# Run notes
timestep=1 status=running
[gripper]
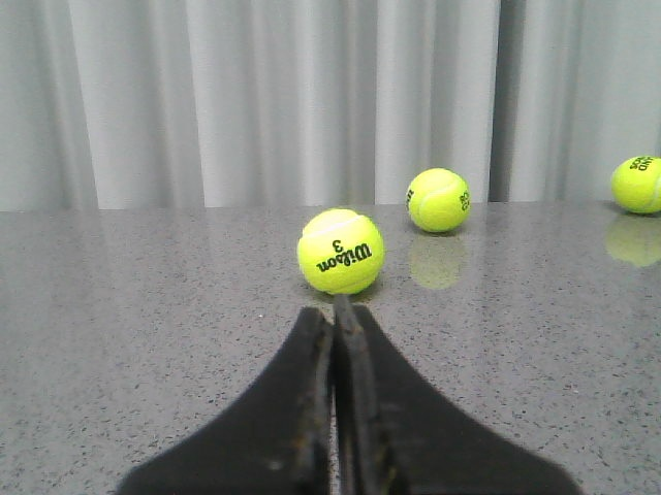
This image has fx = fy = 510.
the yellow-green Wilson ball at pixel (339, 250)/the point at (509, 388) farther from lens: the yellow-green Wilson ball at pixel (339, 250)
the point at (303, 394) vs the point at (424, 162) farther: the point at (424, 162)
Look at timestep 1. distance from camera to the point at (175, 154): 27 in
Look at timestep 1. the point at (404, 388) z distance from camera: 3 in
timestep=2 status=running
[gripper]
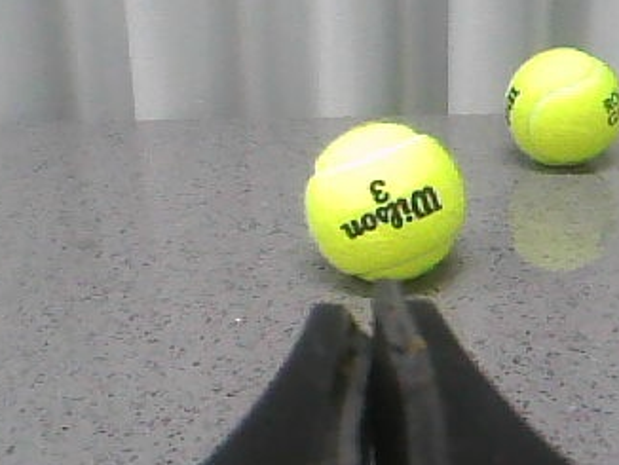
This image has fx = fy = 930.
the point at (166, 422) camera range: 12 in
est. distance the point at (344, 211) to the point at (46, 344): 5 in
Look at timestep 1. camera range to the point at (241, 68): 26 in
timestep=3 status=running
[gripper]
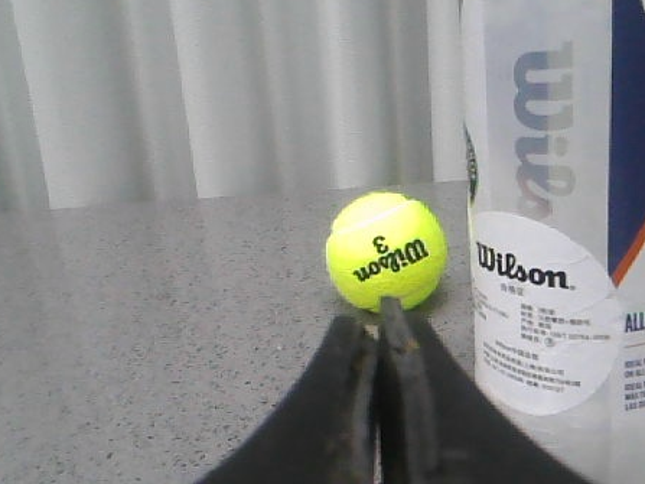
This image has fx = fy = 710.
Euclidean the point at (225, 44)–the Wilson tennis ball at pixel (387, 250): 14 in
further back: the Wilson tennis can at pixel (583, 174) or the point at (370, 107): the point at (370, 107)
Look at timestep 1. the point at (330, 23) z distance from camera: 24 in
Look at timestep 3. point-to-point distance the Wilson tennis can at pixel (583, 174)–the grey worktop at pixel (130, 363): 11 in
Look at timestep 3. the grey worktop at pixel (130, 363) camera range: 15 in
